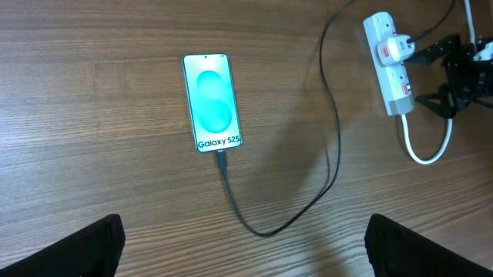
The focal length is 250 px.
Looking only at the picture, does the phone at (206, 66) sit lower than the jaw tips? No.
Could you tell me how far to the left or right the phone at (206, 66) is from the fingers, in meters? For the phone at (206, 66): 0.061 m left.
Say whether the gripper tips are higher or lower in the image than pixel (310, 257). The gripper tips are higher in the image.
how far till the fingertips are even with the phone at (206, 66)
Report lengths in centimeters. Looks like 31.2 cm.
